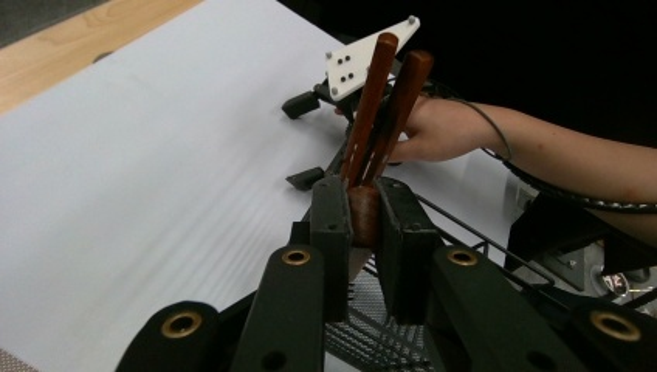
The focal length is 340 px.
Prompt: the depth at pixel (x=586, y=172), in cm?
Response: 32.2

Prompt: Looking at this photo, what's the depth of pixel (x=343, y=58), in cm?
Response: 29.1

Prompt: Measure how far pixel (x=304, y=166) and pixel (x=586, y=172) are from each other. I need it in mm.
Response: 280

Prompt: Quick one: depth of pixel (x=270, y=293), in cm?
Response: 6.0

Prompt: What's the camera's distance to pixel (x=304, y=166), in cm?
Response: 37.2

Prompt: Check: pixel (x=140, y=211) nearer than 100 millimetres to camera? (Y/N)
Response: N.

